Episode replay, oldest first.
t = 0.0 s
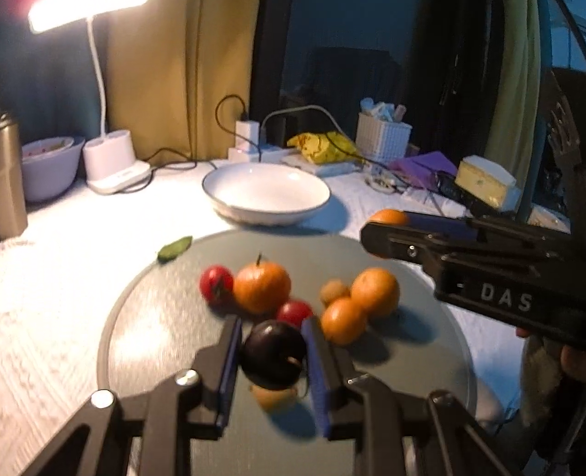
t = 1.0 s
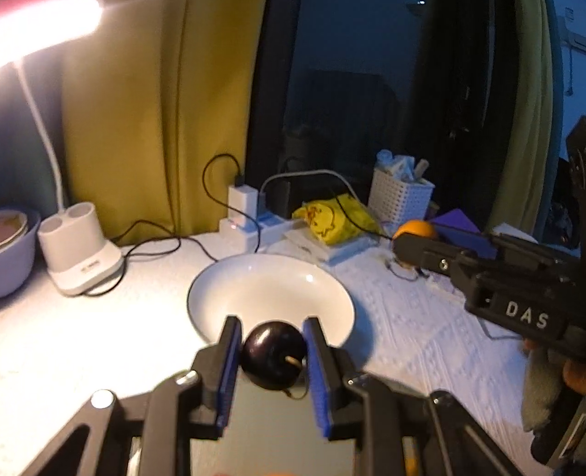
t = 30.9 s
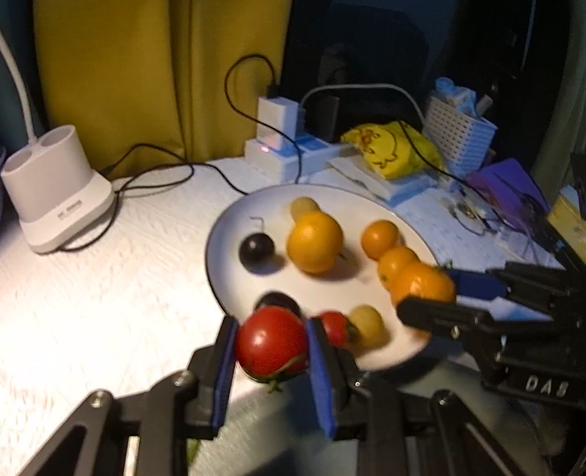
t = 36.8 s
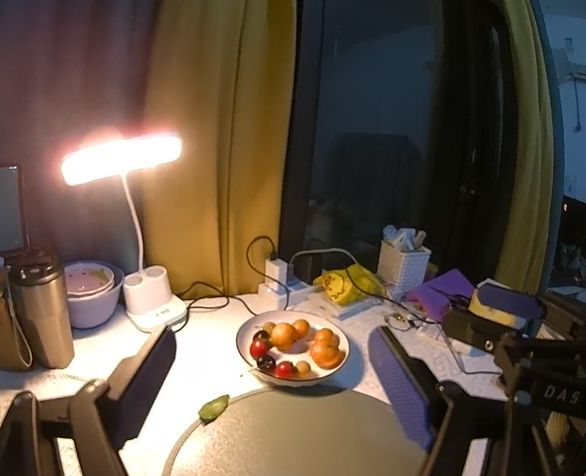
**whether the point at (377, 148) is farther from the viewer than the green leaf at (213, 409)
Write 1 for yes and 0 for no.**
1

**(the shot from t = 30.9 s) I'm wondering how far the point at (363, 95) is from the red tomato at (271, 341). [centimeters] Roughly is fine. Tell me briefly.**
Roughly 34 centimetres.

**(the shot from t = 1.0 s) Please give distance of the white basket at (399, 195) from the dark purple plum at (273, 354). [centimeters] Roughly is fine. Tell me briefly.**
Looks like 46 centimetres.

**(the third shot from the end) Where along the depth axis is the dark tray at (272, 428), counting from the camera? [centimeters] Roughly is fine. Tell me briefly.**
Roughly 18 centimetres.

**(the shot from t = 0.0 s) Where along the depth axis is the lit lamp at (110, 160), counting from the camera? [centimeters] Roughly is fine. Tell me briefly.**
38 centimetres from the camera.

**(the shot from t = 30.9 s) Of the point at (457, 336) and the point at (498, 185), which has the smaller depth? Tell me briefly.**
Going with the point at (457, 336).

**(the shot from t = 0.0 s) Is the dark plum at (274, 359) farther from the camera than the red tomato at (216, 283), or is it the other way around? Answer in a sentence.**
I think the red tomato.

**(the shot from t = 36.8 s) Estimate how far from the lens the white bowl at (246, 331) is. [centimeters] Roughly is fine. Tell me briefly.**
Looks like 43 centimetres.

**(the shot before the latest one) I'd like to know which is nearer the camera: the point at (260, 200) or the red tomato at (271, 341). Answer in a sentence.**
Pretty sure it's the red tomato at (271, 341).

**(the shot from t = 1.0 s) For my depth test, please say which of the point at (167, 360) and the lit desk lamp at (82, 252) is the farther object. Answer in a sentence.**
It's the lit desk lamp at (82, 252).

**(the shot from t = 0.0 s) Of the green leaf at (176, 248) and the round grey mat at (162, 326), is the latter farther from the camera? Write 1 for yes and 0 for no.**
0

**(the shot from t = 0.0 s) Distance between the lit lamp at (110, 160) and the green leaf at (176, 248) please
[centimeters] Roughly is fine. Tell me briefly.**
~25 centimetres

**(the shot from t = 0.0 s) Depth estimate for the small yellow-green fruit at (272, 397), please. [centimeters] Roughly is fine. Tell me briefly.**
Close to 14 centimetres.

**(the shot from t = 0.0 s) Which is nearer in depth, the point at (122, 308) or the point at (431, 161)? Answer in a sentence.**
That's the point at (122, 308).

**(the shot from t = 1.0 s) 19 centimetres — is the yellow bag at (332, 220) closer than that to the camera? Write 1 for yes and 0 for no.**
0

